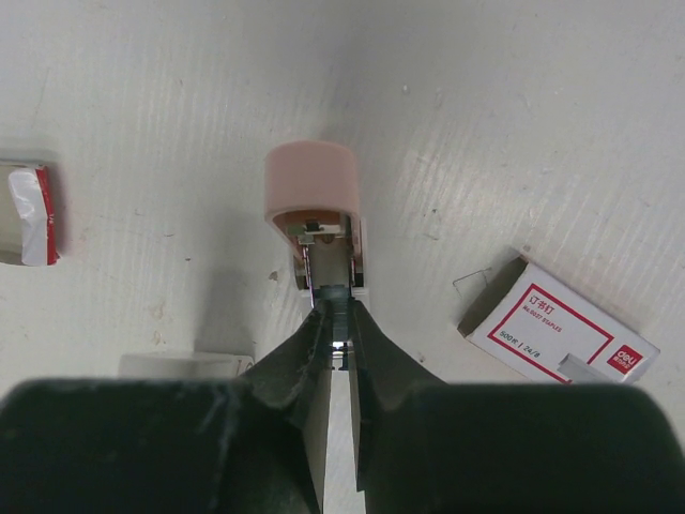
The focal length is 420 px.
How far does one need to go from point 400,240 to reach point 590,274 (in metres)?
0.08

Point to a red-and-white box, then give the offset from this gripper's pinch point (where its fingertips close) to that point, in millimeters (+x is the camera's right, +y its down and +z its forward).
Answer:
[557,327], offset (83, 8, 8)

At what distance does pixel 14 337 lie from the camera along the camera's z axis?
0.18 metres

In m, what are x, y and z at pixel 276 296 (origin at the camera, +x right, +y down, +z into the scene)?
(-0.028, 0.015, 0.172)

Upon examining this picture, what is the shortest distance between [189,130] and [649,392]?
22.1cm

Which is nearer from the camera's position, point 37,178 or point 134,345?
point 37,178

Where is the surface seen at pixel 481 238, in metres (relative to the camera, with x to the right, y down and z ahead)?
(0.053, -0.008, 0.163)

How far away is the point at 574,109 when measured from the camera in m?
0.15

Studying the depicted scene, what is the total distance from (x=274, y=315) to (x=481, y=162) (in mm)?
102

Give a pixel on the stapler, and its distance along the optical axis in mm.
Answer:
(313, 187), 90 mm

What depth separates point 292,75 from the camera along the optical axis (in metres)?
0.15

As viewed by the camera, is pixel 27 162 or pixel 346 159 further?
pixel 27 162

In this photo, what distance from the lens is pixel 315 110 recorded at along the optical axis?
5.90 inches

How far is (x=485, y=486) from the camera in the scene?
0.03 meters

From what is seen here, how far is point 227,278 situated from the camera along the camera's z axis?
171mm

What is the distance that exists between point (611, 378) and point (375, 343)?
0.12 metres

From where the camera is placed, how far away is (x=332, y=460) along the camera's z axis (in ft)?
0.65

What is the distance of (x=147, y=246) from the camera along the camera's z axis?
0.17 m
